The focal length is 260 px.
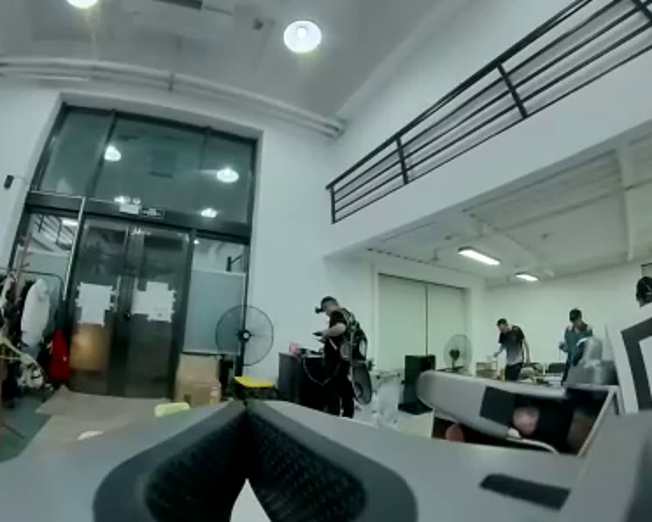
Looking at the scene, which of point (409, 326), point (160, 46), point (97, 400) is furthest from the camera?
point (409, 326)

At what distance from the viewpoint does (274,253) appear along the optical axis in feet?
13.888

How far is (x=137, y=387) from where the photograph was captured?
9.442ft

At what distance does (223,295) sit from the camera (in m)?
3.908

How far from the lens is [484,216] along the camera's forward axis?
139.84 inches

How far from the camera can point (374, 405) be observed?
3566 millimetres

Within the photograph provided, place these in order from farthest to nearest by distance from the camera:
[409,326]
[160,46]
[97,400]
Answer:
1. [409,326]
2. [160,46]
3. [97,400]

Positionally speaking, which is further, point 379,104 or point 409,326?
point 409,326

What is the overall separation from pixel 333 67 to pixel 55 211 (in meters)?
5.210

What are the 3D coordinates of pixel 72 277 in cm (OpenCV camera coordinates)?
(-347.0, 21.4, 261.7)

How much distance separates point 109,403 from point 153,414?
657mm

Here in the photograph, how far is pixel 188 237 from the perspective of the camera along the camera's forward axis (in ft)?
12.199

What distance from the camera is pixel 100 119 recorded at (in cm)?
324.3

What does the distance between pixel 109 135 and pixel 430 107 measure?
4.923 m

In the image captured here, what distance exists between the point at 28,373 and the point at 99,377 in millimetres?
985

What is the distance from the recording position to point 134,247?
3213 millimetres

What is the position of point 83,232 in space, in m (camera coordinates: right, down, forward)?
(-3.437, -0.472, 2.798)

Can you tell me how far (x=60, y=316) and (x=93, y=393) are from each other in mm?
1211

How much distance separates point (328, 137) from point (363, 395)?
15.693 ft

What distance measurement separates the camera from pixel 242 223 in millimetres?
4284

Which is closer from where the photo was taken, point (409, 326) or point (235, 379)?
point (235, 379)

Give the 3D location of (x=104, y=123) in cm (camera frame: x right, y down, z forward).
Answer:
(-364.2, -252.1, 327.1)

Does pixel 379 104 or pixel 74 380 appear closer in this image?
pixel 74 380
